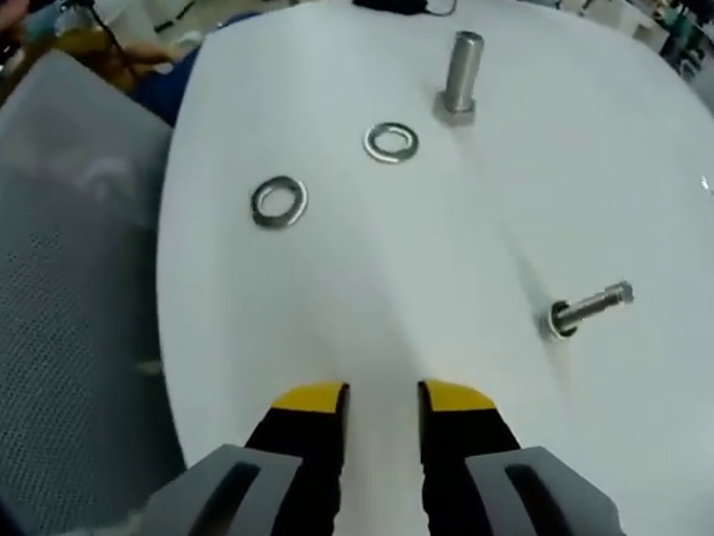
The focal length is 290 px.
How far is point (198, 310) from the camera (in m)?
0.14
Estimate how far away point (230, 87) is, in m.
0.23
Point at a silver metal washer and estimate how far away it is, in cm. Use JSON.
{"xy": [383, 129], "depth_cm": 18.9}
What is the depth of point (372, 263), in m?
0.15
